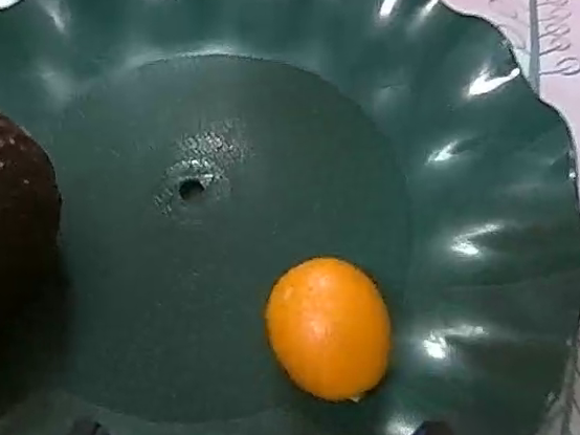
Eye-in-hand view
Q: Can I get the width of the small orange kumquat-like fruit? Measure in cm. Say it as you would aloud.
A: Three centimetres.
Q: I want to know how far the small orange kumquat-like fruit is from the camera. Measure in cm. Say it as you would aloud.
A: Sixteen centimetres.
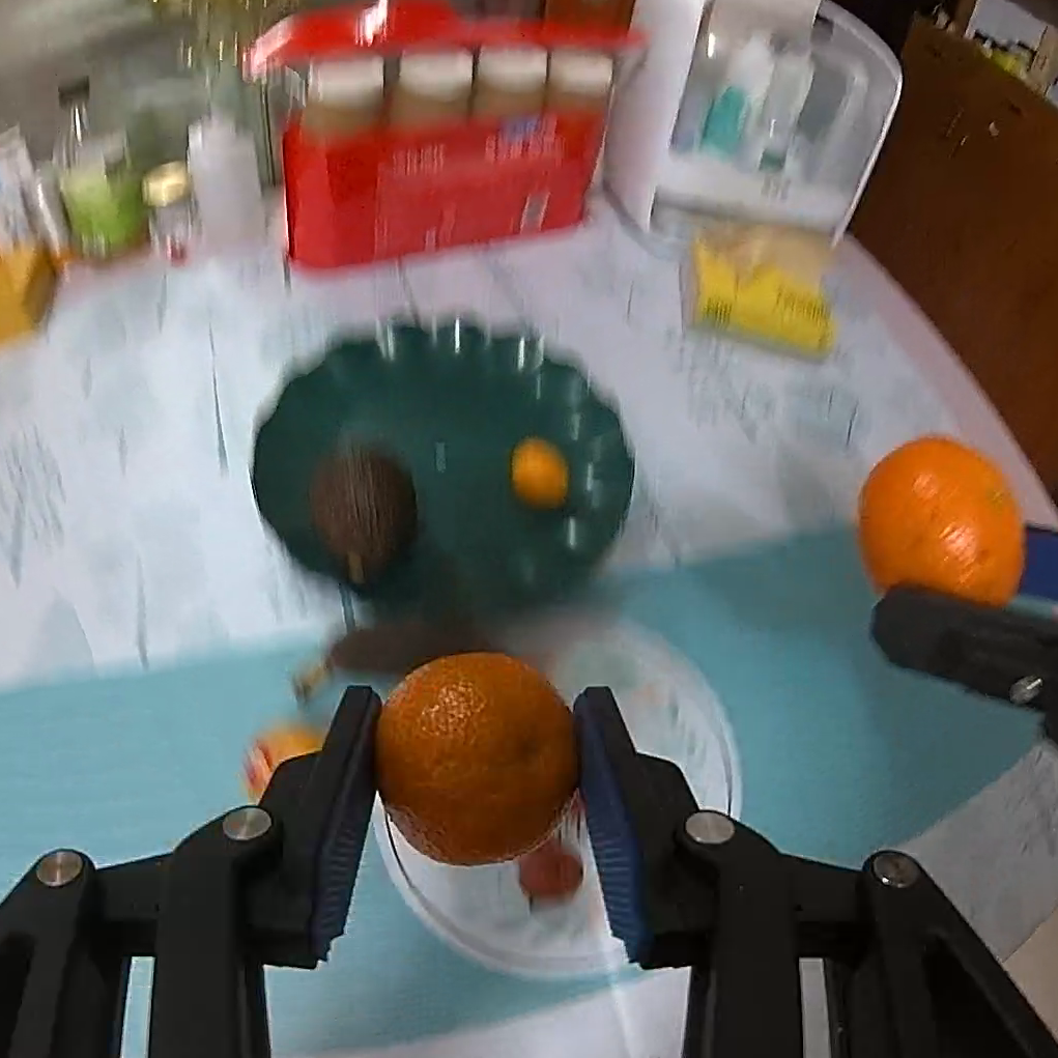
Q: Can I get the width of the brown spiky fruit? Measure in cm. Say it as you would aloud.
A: Six centimetres.
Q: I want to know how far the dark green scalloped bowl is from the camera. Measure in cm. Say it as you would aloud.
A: Forty-three centimetres.
